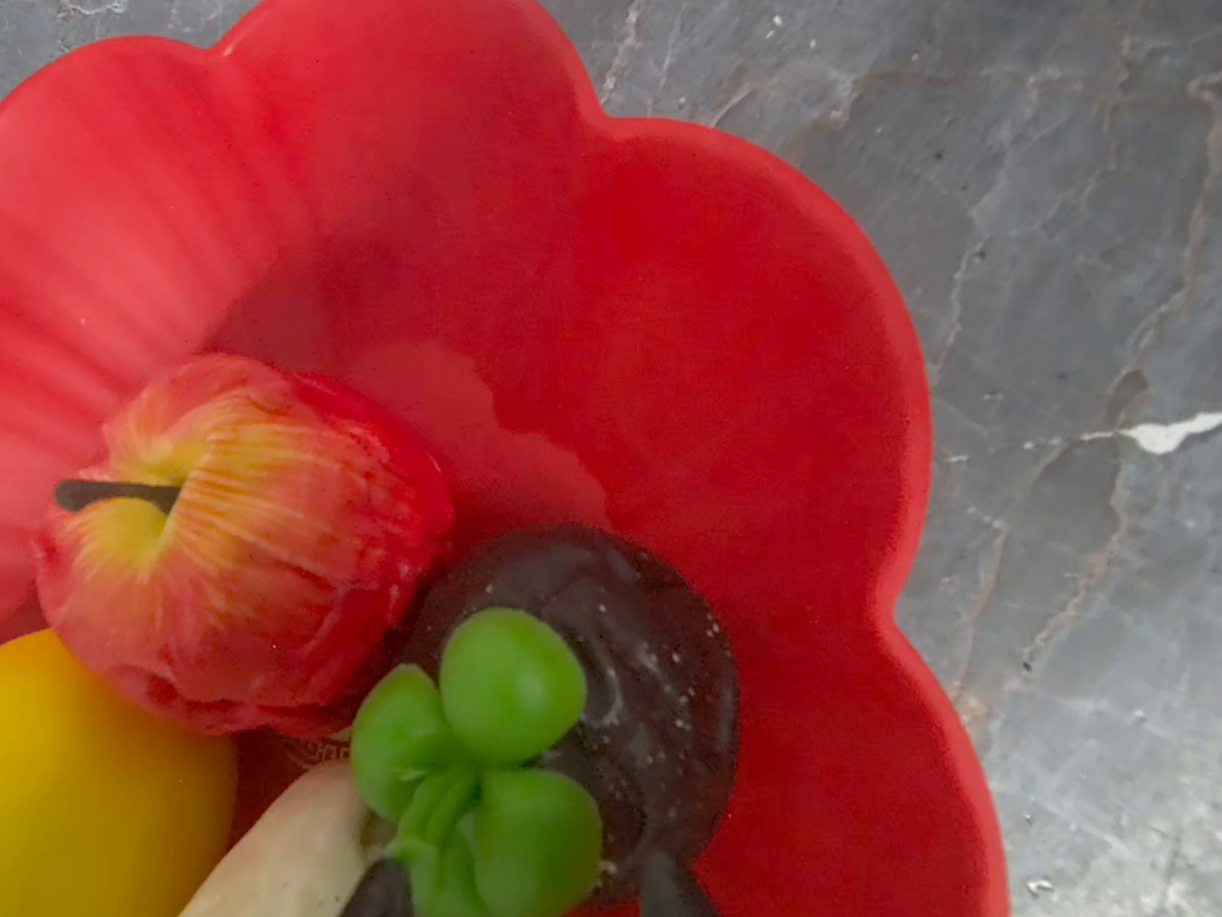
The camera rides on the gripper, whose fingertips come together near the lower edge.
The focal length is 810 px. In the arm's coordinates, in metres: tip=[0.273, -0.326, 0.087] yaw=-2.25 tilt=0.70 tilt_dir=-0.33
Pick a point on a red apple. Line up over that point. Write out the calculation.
Red apple: pixel (238, 555)
Spot straight below the gripper: (557, 856)
Offset right in the image: about -0.050 m
Offset up in the image: about 0.039 m
Image right, in the arm's axes = (cos(yaw), sin(yaw)) = (cos(-2.25), sin(-2.25)) = (-0.628, -0.778)
Image up, in the arm's axes = (-sin(yaw), cos(yaw)) = (0.778, -0.628)
Move = offset right * image right + offset up * image up = -0.050 * (-0.628, -0.778) + 0.039 * (0.778, -0.628) = (0.062, 0.014) m
Goal = tip + move = (0.273, -0.326) + (0.062, 0.014) = (0.335, -0.312) m
Distance to move = sqrt(0.062^2 + 0.014^2) = 0.064 m
Lined up before moving (within 0.02 m)? 0.064 >= 0.02, so no
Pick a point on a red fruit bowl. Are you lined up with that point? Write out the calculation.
Red fruit bowl: pixel (365, 195)
Spot straight below the gripper: (557, 856)
Offset right in the image: about -0.054 m
Offset up in the image: about 0.117 m
Image right, in the arm's axes = (cos(yaw), sin(yaw)) = (cos(-2.25), sin(-2.25)) = (-0.628, -0.778)
Image up, in the arm's axes = (-sin(yaw), cos(yaw)) = (0.778, -0.628)
Move = offset right * image right + offset up * image up = -0.054 * (-0.628, -0.778) + 0.117 * (0.778, -0.628) = (0.125, -0.031) m
Goal = tip + move = (0.273, -0.326) + (0.125, -0.031) = (0.398, -0.357) m
Distance to move = sqrt(0.125^2 + (-0.031)^2) = 0.129 m
Lined up (within 0.02 m)? 0.129 >= 0.02, so no
